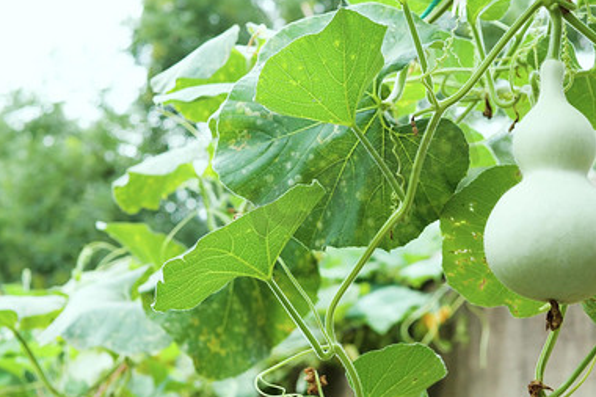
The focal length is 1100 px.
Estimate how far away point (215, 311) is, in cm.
130.3
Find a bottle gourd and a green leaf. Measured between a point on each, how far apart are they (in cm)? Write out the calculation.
Bottle gourd: at (554, 207), depth ≈ 76.6 cm
Green leaf: at (336, 168), depth ≈ 105.6 cm
Gap in the image plane ≈ 16.1 cm
Depth gap = 105.6 - 76.6 = 29.0 cm
Distance = sqrt(gap in the image plane^2 + depth gap^2) = sqrt(16.1^2 + 29.0^2) = 33.2 cm
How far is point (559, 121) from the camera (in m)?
0.824
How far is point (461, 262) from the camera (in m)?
1.100
